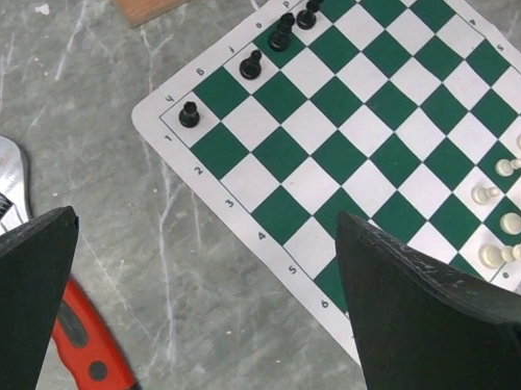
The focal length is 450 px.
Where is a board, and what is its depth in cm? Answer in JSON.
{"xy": [372, 126], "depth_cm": 40.3}
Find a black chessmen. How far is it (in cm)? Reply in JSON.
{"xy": [280, 35], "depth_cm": 39.9}
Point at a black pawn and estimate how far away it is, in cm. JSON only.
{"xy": [307, 15], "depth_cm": 41.0}
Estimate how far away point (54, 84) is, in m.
0.378
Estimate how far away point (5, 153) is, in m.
0.345
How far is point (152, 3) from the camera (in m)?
0.394
